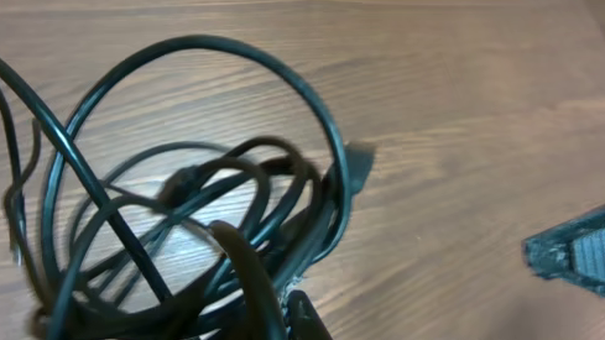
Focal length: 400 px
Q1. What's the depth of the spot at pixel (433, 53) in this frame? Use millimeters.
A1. 633

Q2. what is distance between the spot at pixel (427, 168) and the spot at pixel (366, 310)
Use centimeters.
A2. 21.1

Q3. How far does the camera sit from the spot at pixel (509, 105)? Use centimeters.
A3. 65.8

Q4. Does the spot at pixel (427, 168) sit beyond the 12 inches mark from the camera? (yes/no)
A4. yes

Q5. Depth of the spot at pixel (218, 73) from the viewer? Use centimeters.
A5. 48.0

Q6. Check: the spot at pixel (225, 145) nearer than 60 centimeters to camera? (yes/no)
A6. yes

